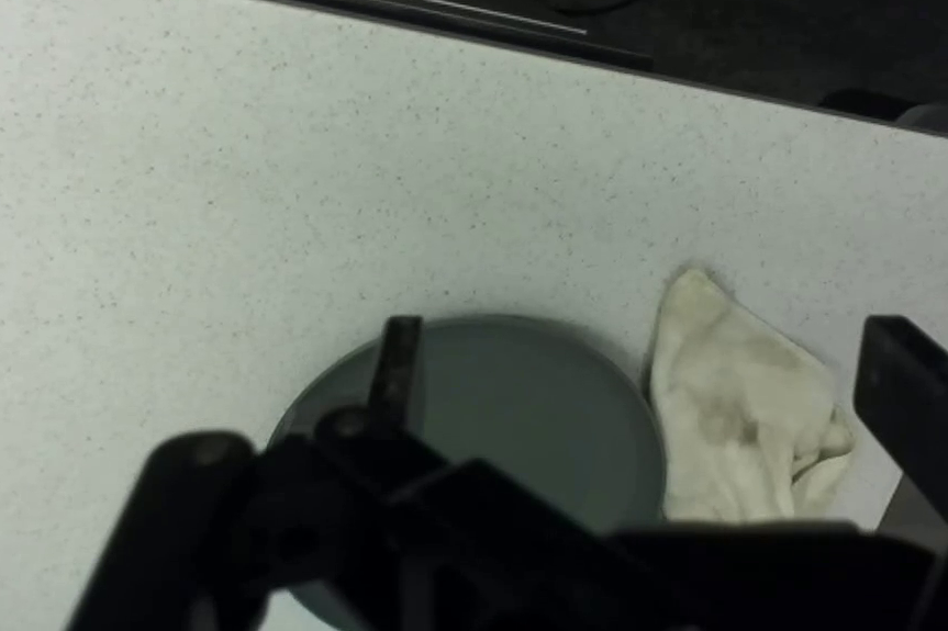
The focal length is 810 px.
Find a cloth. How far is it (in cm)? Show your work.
Position in the image: (758, 437)
Edge pixels: (653, 400), (831, 387)
Span in the image = sqrt((831 - 653)**2 + (400 - 387)**2) = 178 px
Physical span ~ 11.3 cm
Depth = focal length * physical span / span in the image = 810 * 11.3 / 178 = 51.4 cm
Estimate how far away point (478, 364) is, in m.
0.496
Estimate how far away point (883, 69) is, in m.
1.391
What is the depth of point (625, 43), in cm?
131.1
